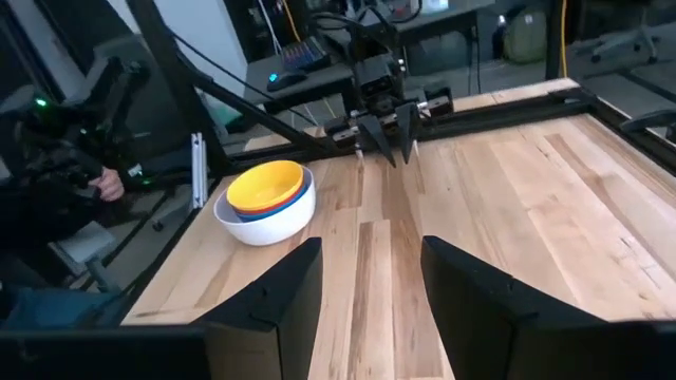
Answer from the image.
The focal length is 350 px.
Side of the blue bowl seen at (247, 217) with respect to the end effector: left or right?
I'd say left.
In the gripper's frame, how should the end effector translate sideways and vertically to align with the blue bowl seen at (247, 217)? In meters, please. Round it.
The sideways and vertical offset from the gripper's axis to the blue bowl seen at (247, 217) is 0.15 m to the left and 0.15 m down.
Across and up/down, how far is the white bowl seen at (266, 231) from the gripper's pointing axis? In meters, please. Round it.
Move 0.13 m to the left and 0.17 m down.
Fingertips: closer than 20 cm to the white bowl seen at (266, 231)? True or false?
False
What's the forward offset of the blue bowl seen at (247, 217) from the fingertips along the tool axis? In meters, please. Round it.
0.35 m from the fingertips.
